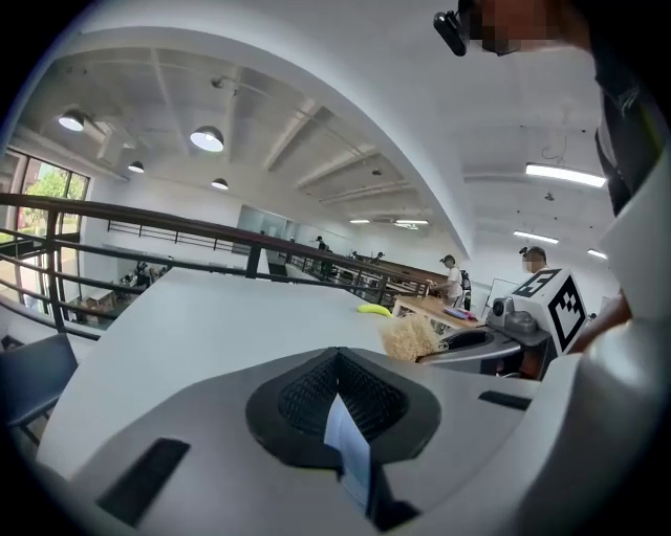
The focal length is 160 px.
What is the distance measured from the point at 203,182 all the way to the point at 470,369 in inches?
264.69

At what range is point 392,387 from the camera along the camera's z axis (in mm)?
59

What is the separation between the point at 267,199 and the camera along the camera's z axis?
17.744 ft

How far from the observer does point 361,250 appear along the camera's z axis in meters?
6.395

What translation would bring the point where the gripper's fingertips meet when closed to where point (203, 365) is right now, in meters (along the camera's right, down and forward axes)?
(-0.223, 0.106, 0.080)

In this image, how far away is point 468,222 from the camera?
3109 millimetres

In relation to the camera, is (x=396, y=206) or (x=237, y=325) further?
(x=396, y=206)

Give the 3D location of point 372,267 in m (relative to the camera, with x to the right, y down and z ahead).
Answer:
(0.335, -0.014, 1.385)

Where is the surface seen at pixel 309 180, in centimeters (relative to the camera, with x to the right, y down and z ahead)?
(-85.9, -301.9, 493.4)

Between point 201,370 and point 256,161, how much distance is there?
6.368m

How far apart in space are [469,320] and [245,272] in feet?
5.754

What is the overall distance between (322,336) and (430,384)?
391 millimetres

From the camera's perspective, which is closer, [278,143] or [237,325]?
[237,325]

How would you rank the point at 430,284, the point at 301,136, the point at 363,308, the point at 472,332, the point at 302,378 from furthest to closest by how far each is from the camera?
the point at 301,136 > the point at 430,284 > the point at 363,308 > the point at 472,332 > the point at 302,378

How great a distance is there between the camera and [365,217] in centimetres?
598.2

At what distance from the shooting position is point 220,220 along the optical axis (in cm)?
478.5

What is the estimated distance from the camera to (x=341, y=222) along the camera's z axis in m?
6.445

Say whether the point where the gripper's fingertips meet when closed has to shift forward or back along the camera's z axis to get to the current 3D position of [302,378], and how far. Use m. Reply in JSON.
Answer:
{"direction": "back", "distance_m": 0.042}

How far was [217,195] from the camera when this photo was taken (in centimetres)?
453.2

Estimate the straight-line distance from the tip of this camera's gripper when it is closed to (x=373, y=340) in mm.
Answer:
400

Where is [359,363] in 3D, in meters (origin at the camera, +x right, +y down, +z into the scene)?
(0.014, 0.054, 0.082)

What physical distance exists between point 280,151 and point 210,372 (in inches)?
205.49

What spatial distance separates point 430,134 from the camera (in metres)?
1.600

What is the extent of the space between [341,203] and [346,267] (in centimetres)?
562.7

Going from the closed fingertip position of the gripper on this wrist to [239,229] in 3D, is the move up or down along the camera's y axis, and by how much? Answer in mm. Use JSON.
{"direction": "up", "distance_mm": 257}

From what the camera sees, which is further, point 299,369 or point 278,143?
point 278,143

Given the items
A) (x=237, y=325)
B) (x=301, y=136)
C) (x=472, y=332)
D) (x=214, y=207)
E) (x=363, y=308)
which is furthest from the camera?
(x=214, y=207)
